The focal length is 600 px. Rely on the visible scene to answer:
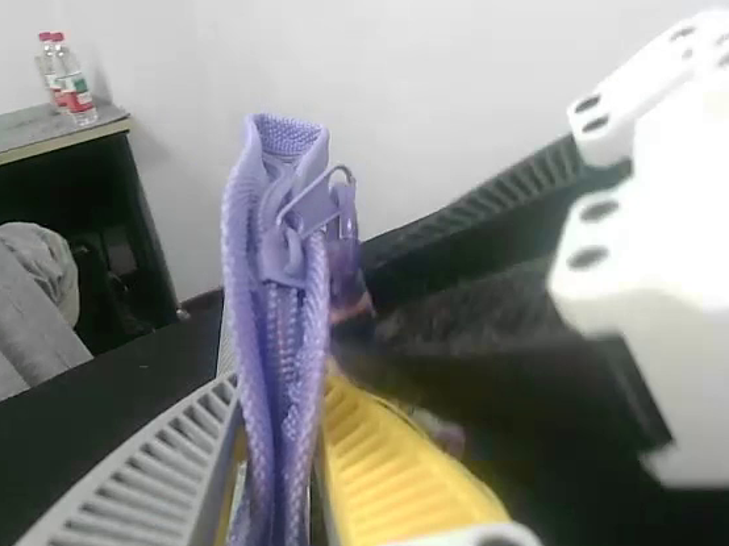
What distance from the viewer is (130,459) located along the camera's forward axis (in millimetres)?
89

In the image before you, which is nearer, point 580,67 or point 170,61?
point 580,67

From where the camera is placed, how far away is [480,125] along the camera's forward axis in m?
0.928

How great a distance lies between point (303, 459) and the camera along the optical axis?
0.101m

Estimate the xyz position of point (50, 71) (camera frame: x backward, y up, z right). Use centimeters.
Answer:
(-139.4, 48.3, -75.2)

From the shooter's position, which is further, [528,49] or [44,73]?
[44,73]

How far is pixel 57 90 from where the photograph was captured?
141.8 cm

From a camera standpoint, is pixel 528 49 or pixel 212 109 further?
pixel 212 109

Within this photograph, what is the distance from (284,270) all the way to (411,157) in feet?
3.213

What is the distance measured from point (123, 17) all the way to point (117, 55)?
91mm

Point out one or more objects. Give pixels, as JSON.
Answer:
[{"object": "zipper slider", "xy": [329, 209]}]

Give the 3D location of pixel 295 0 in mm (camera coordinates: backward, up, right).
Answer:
(-1094, 502, -127)

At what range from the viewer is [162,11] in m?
1.461

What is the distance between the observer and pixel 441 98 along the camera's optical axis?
95.9 cm

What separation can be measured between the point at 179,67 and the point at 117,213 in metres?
0.407

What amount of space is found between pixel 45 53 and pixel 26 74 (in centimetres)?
7.6

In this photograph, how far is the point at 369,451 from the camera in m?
0.092

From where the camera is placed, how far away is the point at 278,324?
110 mm
